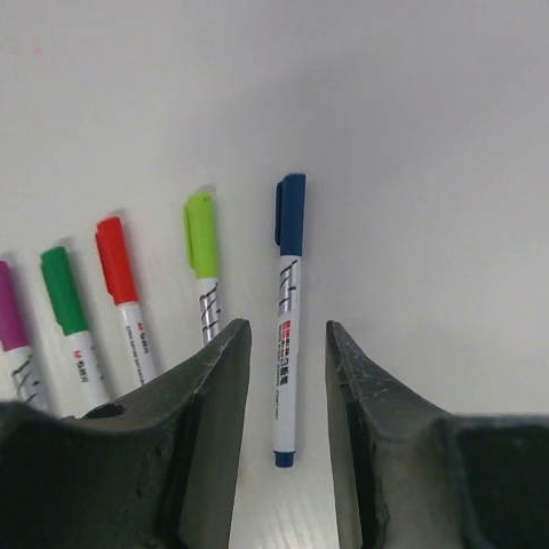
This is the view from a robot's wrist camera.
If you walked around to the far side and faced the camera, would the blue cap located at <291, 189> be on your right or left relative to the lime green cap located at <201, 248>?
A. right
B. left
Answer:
B
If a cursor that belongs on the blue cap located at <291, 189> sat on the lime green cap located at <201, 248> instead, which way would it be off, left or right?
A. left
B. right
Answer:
A
